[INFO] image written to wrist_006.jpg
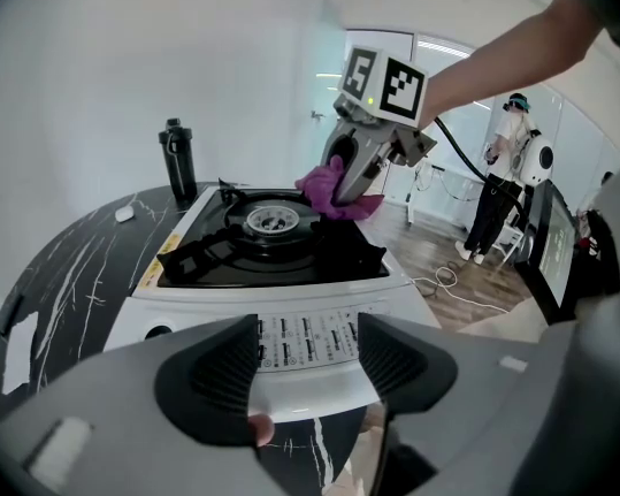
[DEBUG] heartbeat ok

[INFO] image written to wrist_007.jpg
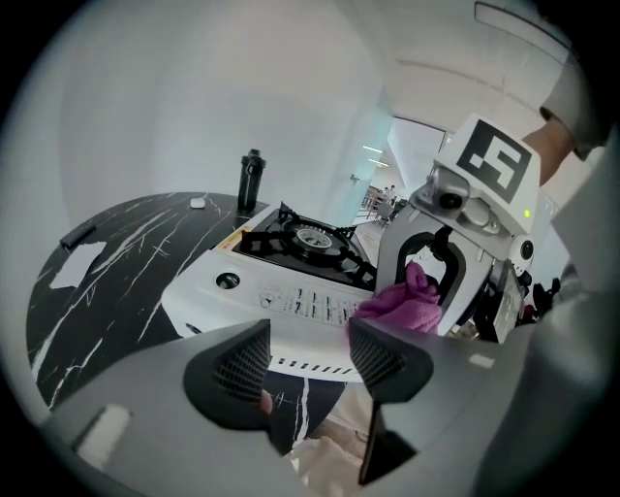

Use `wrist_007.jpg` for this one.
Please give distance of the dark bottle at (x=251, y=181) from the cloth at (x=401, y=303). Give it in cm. 54.2
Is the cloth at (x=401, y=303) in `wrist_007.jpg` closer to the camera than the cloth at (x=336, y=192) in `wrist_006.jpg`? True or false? true
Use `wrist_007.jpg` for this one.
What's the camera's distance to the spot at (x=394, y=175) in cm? 311.9
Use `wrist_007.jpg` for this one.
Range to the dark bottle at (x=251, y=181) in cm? 47.0
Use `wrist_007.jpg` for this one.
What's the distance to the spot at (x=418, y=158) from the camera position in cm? 232.9
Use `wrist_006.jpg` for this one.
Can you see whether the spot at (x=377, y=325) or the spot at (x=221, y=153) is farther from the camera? spot at (x=221, y=153)
